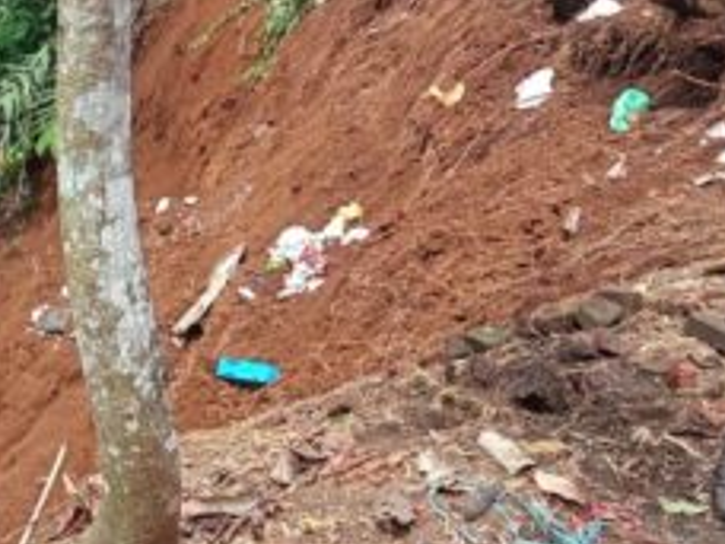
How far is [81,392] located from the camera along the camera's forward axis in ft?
17.1

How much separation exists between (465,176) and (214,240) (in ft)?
4.07

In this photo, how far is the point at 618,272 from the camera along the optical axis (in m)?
4.16

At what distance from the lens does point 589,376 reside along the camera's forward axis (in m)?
3.56

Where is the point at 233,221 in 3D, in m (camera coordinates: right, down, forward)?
(-0.54, -0.21, 5.84)

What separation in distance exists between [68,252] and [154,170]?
4388 mm

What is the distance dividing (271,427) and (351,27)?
2932 millimetres

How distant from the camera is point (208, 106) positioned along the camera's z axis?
22.9ft

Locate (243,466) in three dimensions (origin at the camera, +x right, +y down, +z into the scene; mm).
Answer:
(-300, 485, 3519)

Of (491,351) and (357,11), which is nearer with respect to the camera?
(491,351)

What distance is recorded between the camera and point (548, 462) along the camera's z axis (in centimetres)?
331

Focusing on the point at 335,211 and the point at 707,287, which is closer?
the point at 707,287

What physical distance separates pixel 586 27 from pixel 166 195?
238 cm

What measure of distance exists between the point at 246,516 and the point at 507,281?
139 cm

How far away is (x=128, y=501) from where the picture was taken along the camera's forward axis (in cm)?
287

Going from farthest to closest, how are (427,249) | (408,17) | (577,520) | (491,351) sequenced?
1. (408,17)
2. (427,249)
3. (491,351)
4. (577,520)

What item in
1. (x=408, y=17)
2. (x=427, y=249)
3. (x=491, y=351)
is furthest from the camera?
(x=408, y=17)

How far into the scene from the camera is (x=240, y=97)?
685 centimetres

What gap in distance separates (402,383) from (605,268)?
778 mm

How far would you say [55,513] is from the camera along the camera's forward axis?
392 cm

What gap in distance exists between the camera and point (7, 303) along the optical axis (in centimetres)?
644

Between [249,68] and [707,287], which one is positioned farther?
[249,68]

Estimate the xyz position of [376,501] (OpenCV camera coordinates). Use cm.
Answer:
(3, 51, 323)
